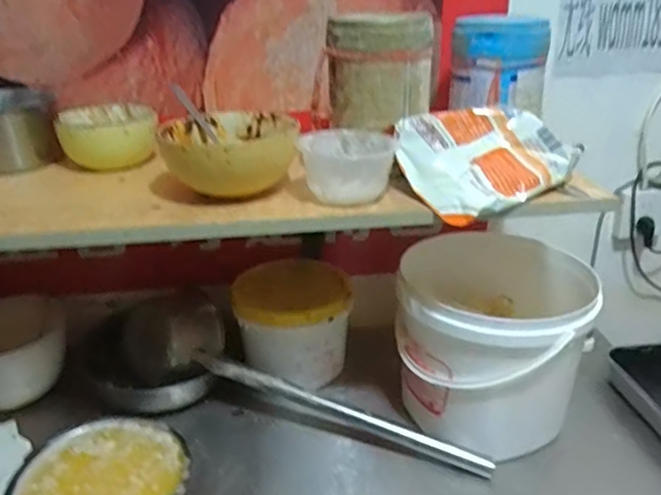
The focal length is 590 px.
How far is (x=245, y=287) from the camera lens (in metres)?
0.95

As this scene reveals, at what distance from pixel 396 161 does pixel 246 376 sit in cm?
39.1

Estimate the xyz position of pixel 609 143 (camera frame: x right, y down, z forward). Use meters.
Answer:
(0.493, -0.184, 1.029)

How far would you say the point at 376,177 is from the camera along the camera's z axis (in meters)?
0.65

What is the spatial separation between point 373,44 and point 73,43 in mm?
421

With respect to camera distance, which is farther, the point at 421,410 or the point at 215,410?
the point at 215,410

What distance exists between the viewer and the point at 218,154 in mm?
607

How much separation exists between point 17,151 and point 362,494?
2.123 ft

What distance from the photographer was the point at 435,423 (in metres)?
0.81

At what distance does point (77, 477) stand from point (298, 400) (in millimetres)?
299

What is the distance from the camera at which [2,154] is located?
31.72 inches

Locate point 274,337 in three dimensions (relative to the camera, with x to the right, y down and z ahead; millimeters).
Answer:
(-83, 133, 882)

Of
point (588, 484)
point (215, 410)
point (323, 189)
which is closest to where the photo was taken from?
point (323, 189)

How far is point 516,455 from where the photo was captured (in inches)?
31.27

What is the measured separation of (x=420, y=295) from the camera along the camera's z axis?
849mm

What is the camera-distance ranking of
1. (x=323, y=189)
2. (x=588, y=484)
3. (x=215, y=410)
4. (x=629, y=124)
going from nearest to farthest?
(x=323, y=189)
(x=588, y=484)
(x=215, y=410)
(x=629, y=124)

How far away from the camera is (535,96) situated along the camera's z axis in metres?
0.79

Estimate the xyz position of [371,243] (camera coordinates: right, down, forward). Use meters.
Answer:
(0.073, -0.008, 1.053)

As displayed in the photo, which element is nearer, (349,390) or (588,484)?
(588,484)

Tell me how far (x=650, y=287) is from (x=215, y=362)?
0.89 metres

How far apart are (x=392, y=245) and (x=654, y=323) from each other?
62.6cm

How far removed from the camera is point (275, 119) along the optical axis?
0.76 metres

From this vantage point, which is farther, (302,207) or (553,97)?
(553,97)
